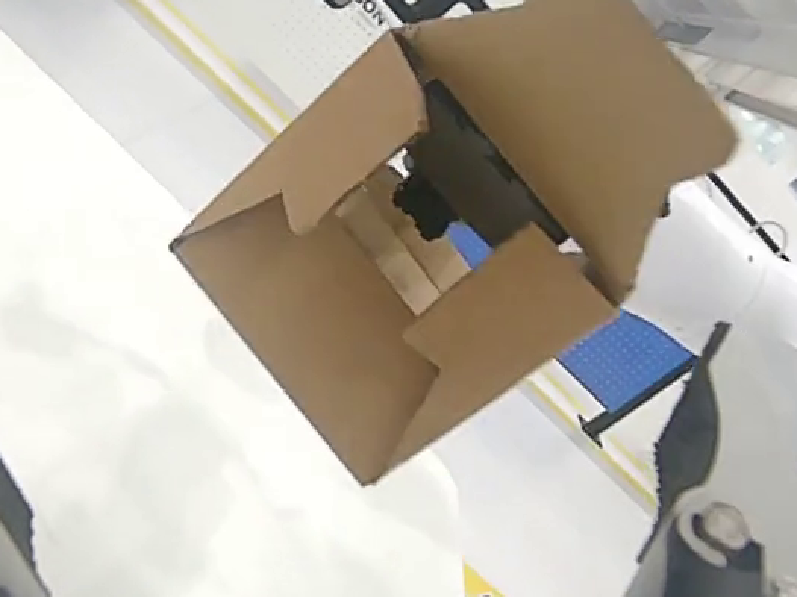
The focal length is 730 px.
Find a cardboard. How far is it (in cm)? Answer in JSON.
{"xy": [373, 323], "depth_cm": 18.0}
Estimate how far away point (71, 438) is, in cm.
36.2
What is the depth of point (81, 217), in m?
0.496
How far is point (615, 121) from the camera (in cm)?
11.6
